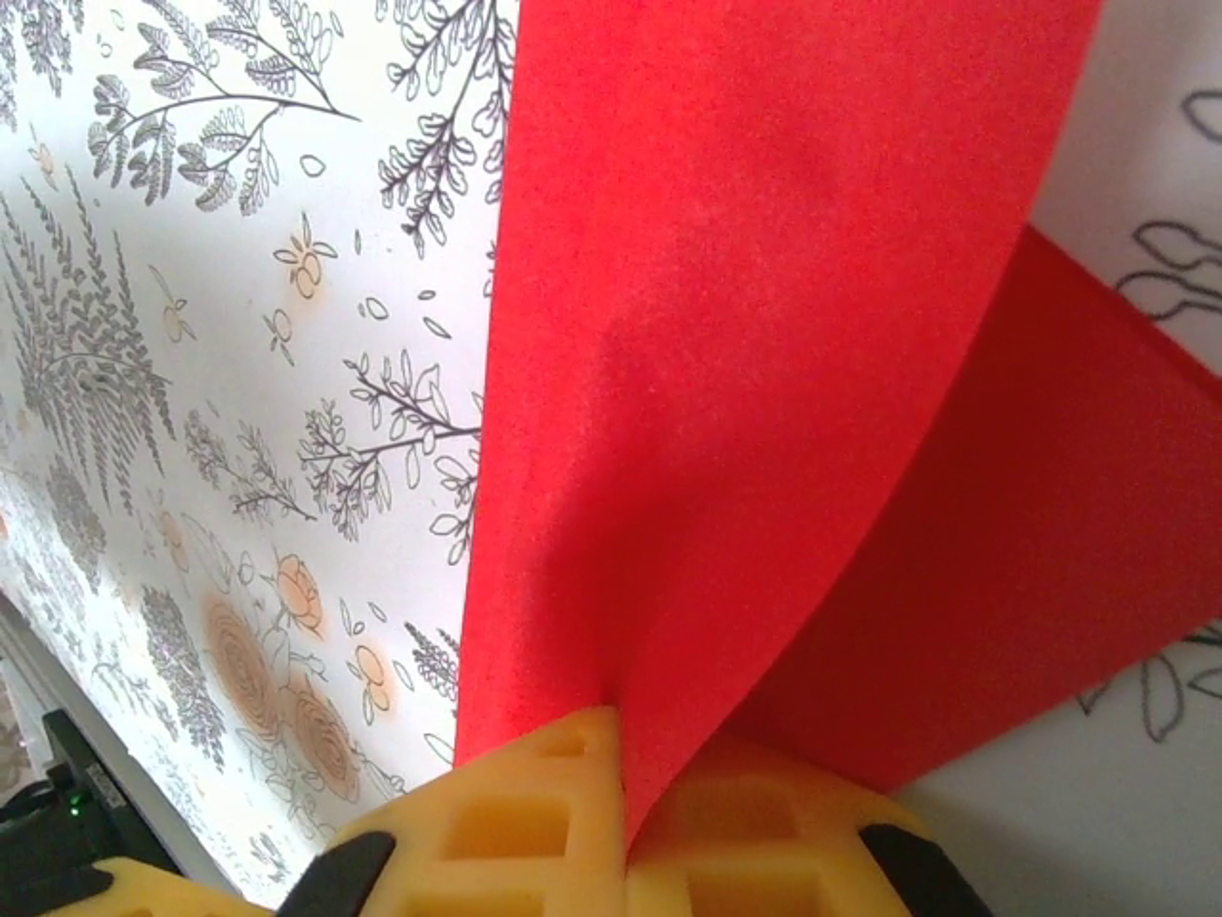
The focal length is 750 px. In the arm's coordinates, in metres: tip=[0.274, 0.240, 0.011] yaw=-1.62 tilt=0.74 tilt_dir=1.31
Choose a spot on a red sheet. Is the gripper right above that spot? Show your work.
Red sheet: pixel (766, 199)
Going straight down, the gripper lands at: (635, 735)
Gap right in the image ≈ 0.020 m
Gap up in the image ≈ 0.064 m
Image right, in the arm's axes = (cos(yaw), sin(yaw)) = (cos(-1.62), sin(-1.62)) = (-0.049, -0.999)
Image up, in the arm's axes = (-sin(yaw), cos(yaw)) = (0.999, -0.049)
Move = gap right * image right + gap up * image up = 0.020 * (-0.049, -0.999) + 0.064 * (0.999, -0.049) = (0.063, -0.023) m
Target = tip + move = (0.274, 0.240) + (0.063, -0.023) = (0.337, 0.217) m
Distance to move = sqrt(0.063^2 + (-0.023)^2) = 0.067 m
Lined up (within 0.02 m)? 0.067 >= 0.02, so no
